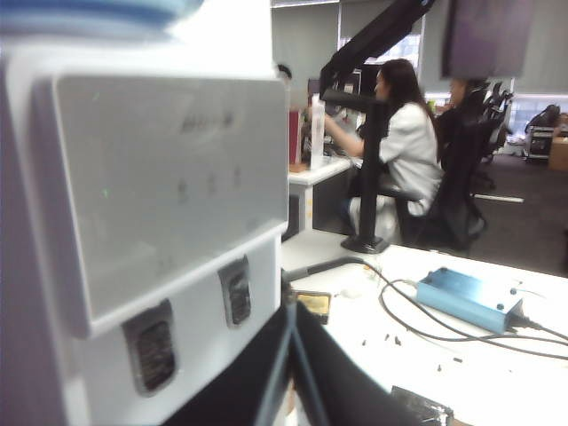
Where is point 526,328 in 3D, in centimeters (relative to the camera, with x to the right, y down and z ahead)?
(35.5, 17.3, 61.2)

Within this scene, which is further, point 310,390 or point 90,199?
point 90,199

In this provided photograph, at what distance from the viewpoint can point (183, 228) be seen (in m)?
0.311

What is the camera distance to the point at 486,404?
485 millimetres

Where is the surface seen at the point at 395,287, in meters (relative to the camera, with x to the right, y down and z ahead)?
(0.186, 0.131, 0.722)

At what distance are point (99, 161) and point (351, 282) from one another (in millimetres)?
577

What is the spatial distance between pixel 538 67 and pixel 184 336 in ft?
14.932

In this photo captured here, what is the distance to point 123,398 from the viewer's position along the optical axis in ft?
1.033

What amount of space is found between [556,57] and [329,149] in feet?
9.946

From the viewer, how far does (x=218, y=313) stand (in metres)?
0.398

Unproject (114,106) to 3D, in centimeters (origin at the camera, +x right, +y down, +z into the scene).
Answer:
(-10.6, -6.5, 24.2)

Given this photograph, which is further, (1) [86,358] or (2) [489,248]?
(2) [489,248]

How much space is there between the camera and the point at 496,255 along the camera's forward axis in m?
2.566

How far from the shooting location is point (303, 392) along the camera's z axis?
68 mm

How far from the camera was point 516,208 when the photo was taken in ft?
10.990

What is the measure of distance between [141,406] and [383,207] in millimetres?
1809

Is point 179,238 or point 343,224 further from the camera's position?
point 343,224

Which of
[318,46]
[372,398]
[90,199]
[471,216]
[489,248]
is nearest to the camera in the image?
[372,398]

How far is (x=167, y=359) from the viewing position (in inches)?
13.65

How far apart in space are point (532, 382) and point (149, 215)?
51.6 cm

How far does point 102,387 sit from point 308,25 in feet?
12.368

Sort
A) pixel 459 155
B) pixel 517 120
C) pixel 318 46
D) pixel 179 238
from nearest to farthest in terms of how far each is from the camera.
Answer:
1. pixel 179 238
2. pixel 459 155
3. pixel 318 46
4. pixel 517 120

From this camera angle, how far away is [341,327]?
24.40 inches
